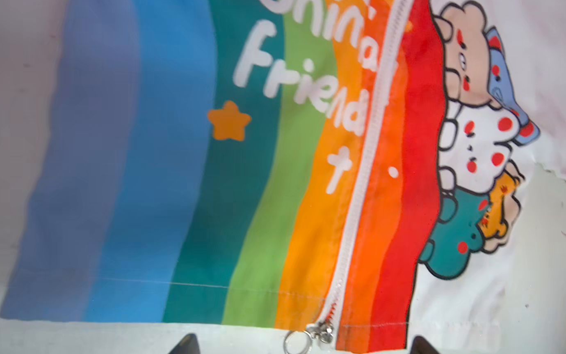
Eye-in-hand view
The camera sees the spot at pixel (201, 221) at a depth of 15.7 cm.
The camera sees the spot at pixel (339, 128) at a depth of 18.4 cm.
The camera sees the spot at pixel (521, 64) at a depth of 26.6 cm.
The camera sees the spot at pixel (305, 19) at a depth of 16.8 cm.
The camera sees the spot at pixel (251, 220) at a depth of 16.7 cm.
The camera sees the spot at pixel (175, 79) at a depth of 14.6 cm.
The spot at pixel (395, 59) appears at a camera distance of 20.6 cm.
